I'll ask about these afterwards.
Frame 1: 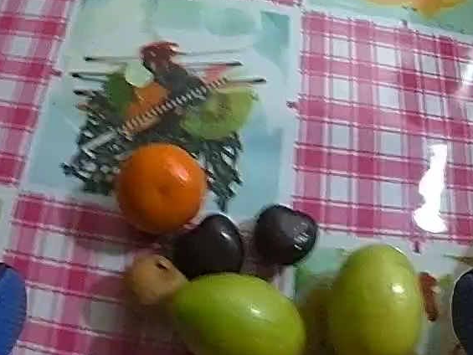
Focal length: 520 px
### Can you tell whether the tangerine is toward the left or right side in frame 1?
left

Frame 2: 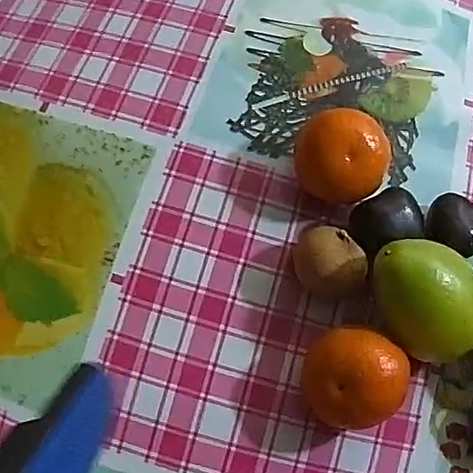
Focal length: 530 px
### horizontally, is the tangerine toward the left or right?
right

